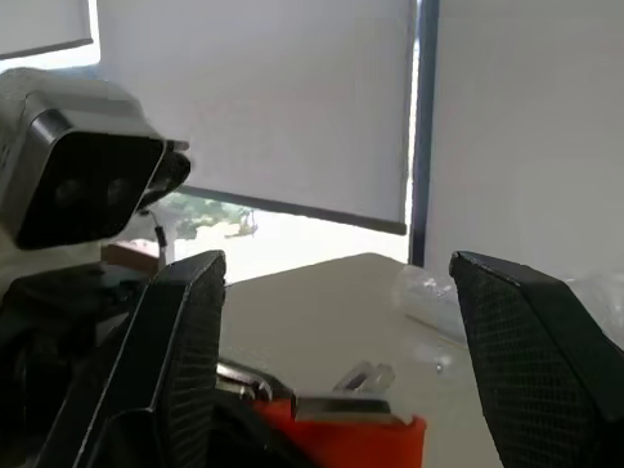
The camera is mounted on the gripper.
shallower of point <0, 320> and point <507, 296>: point <507, 296>
closest to lens, point <35, 170> or point <494, 324>: point <494, 324>
farther of point <25, 108> and point <577, 370>: point <25, 108>
